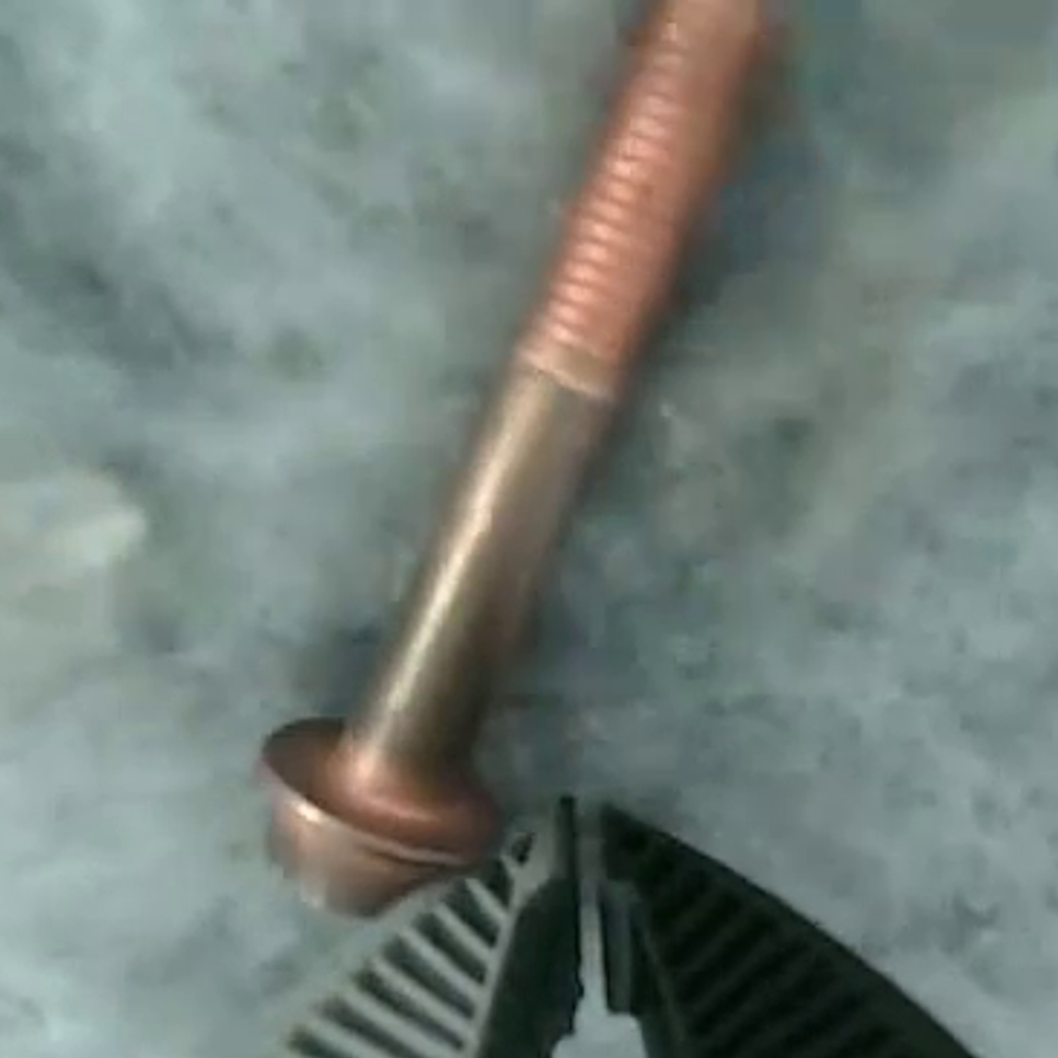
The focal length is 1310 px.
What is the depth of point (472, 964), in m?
0.103
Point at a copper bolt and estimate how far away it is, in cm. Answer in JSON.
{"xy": [385, 807], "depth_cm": 11.5}
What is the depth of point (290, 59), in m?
0.100
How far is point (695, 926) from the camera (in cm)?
11.0
